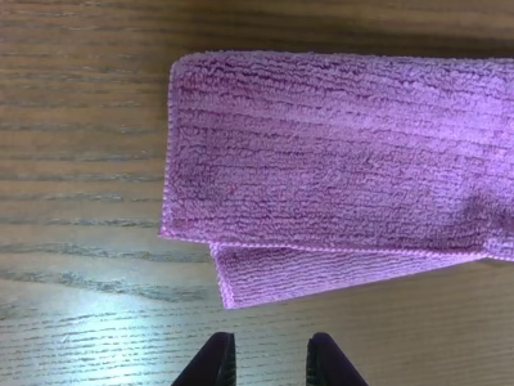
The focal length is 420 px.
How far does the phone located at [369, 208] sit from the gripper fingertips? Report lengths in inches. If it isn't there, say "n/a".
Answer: n/a
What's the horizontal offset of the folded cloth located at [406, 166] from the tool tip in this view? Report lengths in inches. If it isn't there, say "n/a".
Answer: Right 2.5 inches
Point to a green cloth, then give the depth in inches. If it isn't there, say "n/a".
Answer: n/a
